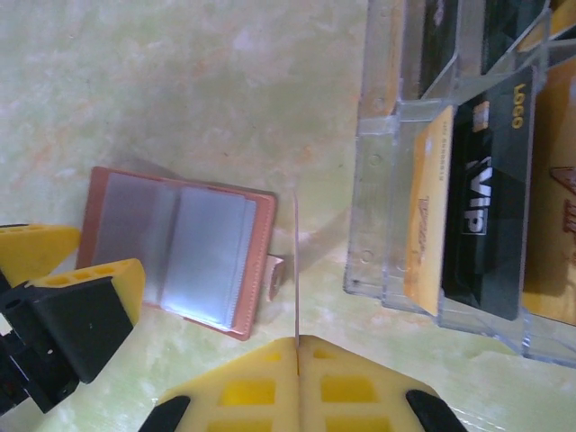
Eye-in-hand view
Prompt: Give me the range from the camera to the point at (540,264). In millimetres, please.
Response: 117

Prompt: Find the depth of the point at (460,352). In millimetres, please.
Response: 199

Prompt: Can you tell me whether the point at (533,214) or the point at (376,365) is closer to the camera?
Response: point at (376,365)

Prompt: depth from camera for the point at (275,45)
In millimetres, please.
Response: 260

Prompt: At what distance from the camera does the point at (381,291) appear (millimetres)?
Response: 218

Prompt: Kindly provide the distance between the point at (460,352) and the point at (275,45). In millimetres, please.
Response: 240

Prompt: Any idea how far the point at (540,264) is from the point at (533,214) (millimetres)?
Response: 18

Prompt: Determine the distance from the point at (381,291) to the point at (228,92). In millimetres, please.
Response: 186

